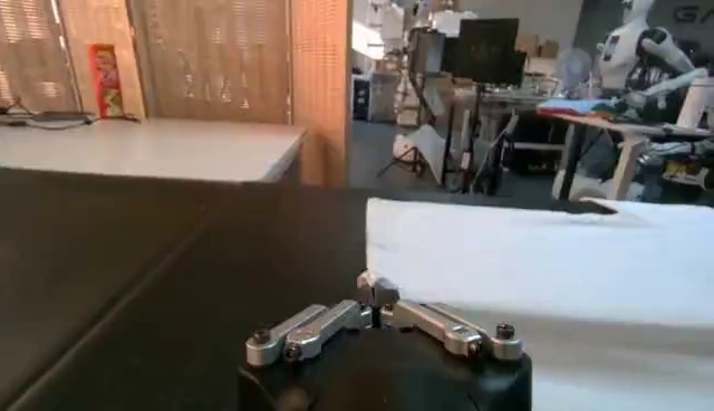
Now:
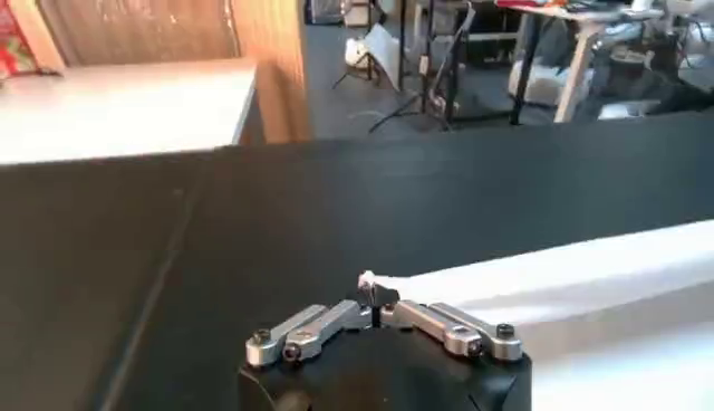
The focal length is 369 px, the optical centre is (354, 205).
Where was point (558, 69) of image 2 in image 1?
[602, 180]
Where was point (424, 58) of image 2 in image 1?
[466, 154]
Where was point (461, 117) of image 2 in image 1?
hidden
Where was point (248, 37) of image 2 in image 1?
[301, 113]
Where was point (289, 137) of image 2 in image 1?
hidden
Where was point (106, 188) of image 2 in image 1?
[139, 198]
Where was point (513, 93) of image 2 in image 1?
[556, 195]
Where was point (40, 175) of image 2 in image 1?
[89, 183]
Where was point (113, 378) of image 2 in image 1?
[78, 341]
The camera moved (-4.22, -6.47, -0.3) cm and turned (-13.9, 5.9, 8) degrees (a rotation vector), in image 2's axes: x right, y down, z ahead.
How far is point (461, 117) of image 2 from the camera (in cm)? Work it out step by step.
Same point in image 1: hidden, so can't triangulate
Estimated depth ≈ 255.1 cm
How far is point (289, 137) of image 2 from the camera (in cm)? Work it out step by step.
Same point in image 1: hidden, so can't triangulate
Estimated depth ≈ 113.2 cm
